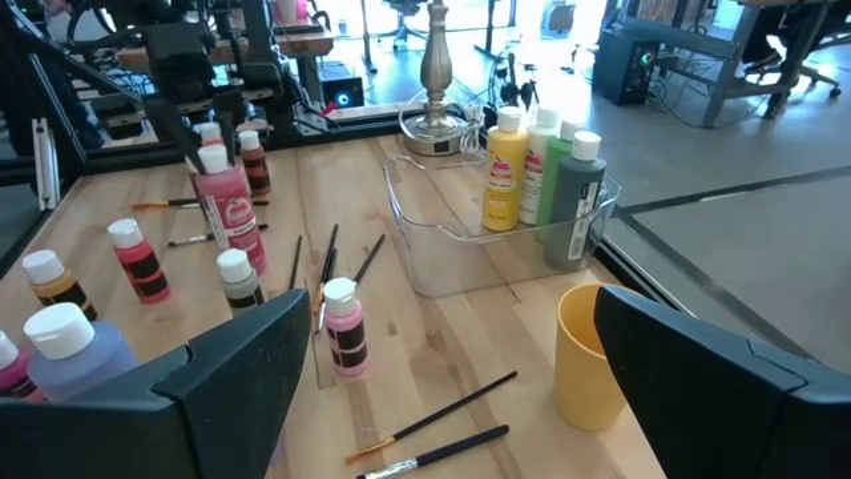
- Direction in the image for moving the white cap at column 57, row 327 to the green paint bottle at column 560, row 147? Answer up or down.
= up
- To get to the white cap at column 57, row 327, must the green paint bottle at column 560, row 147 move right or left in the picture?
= left
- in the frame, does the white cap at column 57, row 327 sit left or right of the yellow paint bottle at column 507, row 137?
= left
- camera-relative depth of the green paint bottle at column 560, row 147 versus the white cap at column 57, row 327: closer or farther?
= farther
